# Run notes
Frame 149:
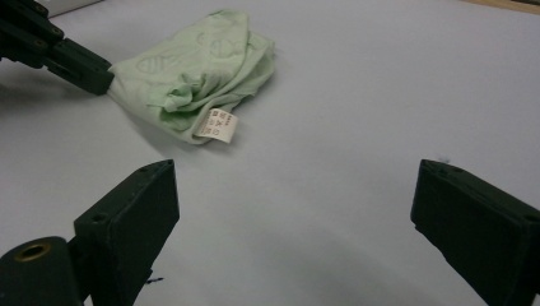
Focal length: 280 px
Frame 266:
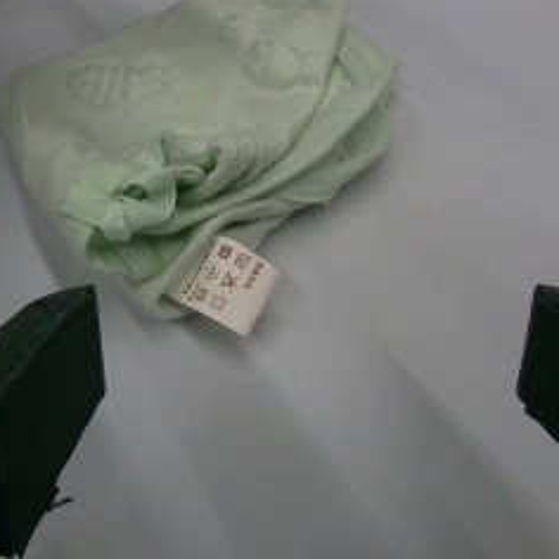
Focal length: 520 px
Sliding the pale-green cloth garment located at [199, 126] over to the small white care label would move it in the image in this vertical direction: down.
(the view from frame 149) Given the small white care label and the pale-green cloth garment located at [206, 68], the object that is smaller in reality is the small white care label.
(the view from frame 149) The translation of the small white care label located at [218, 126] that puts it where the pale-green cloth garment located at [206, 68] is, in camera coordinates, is 1.3 cm to the left, 4.5 cm up and 2.5 cm forward.
